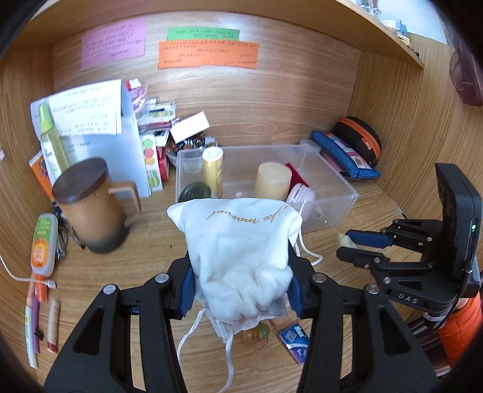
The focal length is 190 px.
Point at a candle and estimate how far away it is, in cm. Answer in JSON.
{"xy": [272, 183], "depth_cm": 26.6}
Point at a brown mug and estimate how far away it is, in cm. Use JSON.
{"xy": [84, 190], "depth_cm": 14.8}
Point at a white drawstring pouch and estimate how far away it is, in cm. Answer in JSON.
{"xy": [237, 245], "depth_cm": 9.4}
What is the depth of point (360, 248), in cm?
21.5
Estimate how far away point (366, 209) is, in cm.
33.6
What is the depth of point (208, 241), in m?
0.093
